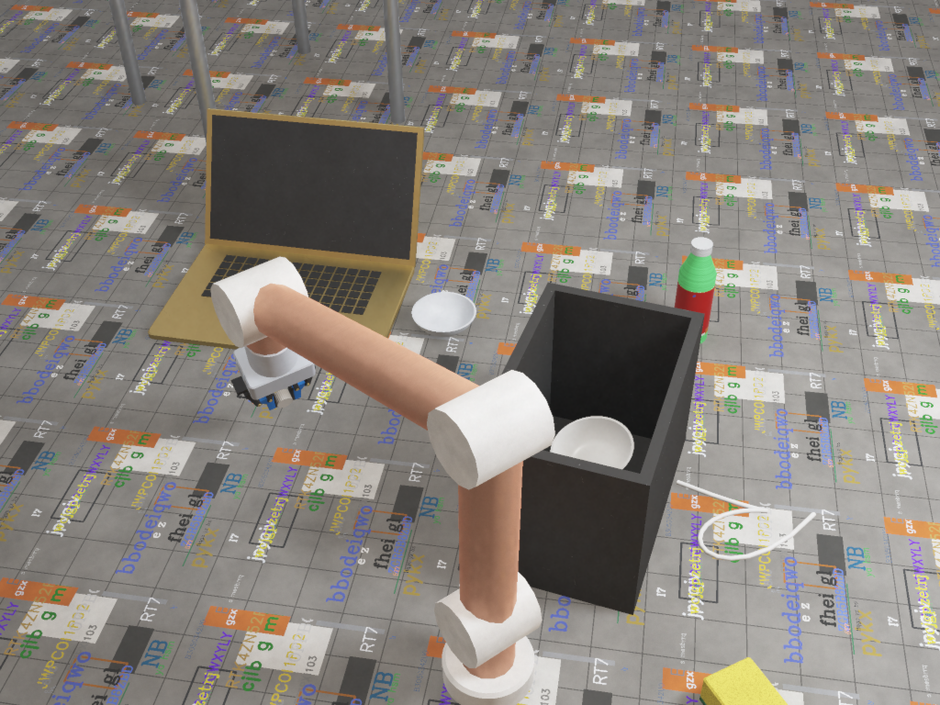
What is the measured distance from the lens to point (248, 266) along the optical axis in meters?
1.80

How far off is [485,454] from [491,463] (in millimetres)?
12

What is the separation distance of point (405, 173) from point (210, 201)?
0.33 meters

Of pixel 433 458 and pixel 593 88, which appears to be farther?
pixel 593 88

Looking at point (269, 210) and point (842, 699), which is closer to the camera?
point (842, 699)

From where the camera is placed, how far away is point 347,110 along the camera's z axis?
2.22 metres

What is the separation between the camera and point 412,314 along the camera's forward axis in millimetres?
1674

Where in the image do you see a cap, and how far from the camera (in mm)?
[283, 398], 1446 mm

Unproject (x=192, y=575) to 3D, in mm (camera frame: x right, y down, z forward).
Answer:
(-335, 269, 1345)

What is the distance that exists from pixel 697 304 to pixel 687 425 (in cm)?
21.2

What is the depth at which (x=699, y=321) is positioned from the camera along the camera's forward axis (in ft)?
4.43

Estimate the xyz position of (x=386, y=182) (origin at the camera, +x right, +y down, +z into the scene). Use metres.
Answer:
(-0.134, -0.271, 1.773)

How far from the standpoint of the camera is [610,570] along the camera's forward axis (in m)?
1.25

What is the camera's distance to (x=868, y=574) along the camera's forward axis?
133.0 cm

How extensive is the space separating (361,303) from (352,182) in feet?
0.68

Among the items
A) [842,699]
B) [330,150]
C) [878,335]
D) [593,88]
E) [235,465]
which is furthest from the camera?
[593,88]

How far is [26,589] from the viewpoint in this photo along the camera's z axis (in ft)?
4.37

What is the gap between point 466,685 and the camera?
118.4 centimetres
